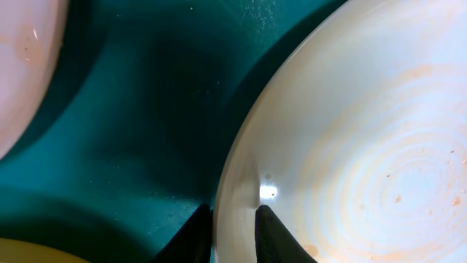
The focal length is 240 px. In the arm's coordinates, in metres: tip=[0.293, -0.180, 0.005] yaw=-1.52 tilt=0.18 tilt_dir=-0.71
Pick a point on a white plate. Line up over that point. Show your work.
White plate: at (350, 146)
Spot straight below the gripper: (230, 203)
Error right in the picture ≈ 0.051 m
Error up in the picture ≈ 0.025 m
Picture right, in the arm's axes = (cos(yaw), sin(yaw)) = (cos(-1.52), sin(-1.52)) = (0.051, -0.999)
Picture up, in the arm's axes = (-sin(yaw), cos(yaw)) = (0.999, 0.051)
Move = error right × picture right + error up × picture up = 0.051 × (0.051, -0.999) + 0.025 × (0.999, 0.051) = (0.028, -0.050) m
Target = tip + move = (0.293, -0.180) + (0.028, -0.050) = (0.321, -0.230) m
Distance to move = √(0.028² + (-0.050)²) = 0.057 m
Lined up before the move (within 0.02 m)? 0.057 ≥ 0.02, so no
